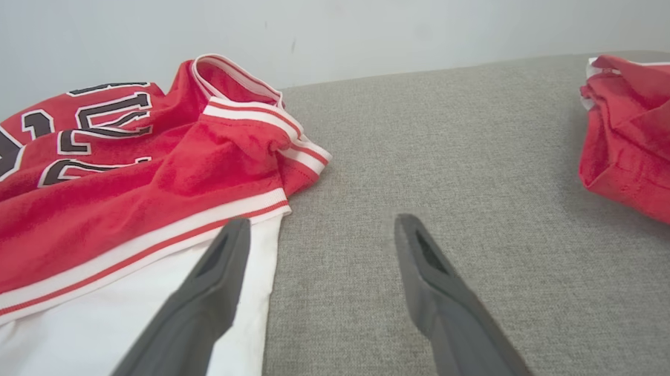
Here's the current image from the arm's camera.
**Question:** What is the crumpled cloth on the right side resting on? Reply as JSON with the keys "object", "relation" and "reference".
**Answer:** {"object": "crumpled red cloth", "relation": "on", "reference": "grey surface"}

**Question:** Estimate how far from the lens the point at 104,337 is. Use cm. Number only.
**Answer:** 15.2

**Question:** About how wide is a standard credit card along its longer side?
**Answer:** A standard credit card is about 8.6 centimetres along its longer side.

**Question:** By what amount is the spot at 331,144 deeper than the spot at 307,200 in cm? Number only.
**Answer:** 4.3

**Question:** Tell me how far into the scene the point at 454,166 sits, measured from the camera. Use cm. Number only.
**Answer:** 21.7

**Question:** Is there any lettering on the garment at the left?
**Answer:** Yes, there is.

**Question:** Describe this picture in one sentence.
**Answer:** Two dark gripper fingers point over a grey fabric-like surface with a red and white jersey on the left and a crumpled red cloth on the right.

